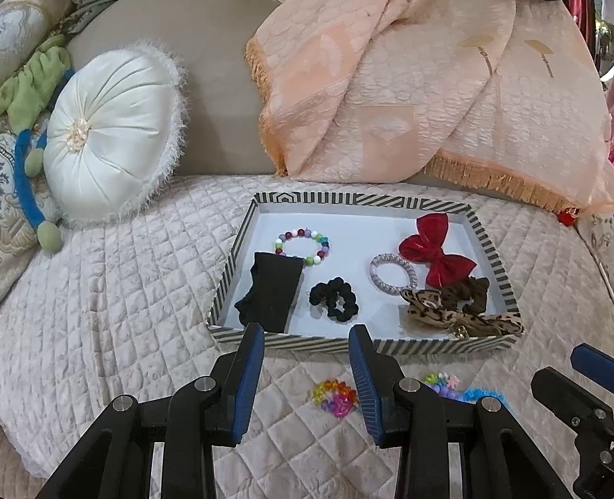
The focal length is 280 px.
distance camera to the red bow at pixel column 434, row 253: 0.321m
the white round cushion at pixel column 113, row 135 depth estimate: 0.374m
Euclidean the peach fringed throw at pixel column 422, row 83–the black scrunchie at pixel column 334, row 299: 0.368m
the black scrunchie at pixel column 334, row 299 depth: 0.294m
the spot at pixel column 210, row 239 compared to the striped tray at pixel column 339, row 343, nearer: The striped tray at pixel column 339, row 343
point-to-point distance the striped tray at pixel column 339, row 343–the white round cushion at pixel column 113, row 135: 0.482m
